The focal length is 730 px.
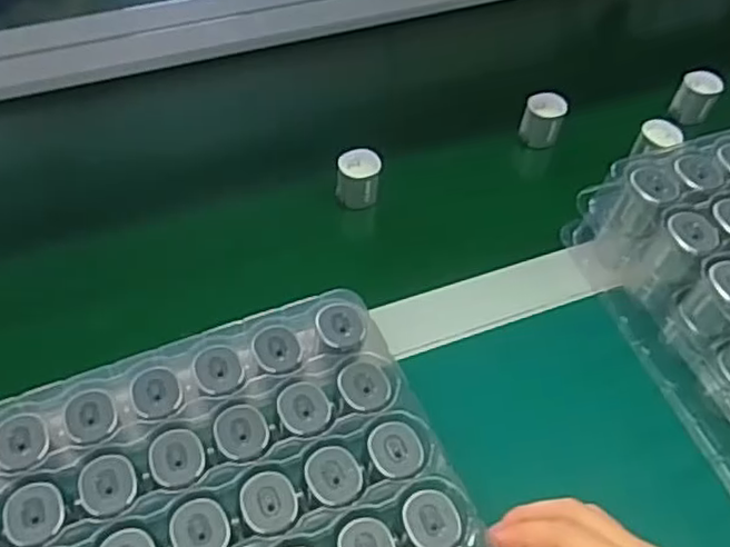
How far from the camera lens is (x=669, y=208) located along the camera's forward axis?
45.6cm

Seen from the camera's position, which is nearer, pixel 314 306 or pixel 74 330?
pixel 314 306

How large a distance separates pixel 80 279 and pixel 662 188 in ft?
1.348

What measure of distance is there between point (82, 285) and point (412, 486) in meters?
0.296

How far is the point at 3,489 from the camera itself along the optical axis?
36.6 cm

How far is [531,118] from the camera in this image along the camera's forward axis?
59.7 centimetres

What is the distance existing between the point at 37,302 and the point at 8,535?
0.200 meters

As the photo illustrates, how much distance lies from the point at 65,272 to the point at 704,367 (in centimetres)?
43.2

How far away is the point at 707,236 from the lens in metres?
0.452

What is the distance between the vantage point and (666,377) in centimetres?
47.4

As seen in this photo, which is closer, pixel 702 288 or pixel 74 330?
pixel 702 288

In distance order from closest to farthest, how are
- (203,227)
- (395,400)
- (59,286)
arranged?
(395,400) → (59,286) → (203,227)

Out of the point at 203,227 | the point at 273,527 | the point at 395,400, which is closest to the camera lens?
the point at 273,527

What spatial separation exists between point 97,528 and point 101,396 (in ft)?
0.234

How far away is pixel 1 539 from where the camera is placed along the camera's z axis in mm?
352

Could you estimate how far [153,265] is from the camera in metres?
0.564

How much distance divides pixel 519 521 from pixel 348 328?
0.137 metres

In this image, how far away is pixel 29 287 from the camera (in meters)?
0.508

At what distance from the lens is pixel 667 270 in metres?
0.460

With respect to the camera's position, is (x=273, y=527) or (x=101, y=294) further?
(x=101, y=294)

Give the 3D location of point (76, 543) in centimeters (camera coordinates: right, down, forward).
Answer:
(-13.9, 12.9, 35.3)

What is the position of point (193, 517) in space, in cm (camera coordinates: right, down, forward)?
(-8.5, 12.0, 36.3)

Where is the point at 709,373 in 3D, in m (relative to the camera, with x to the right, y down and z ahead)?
(0.202, 0.058, 0.439)
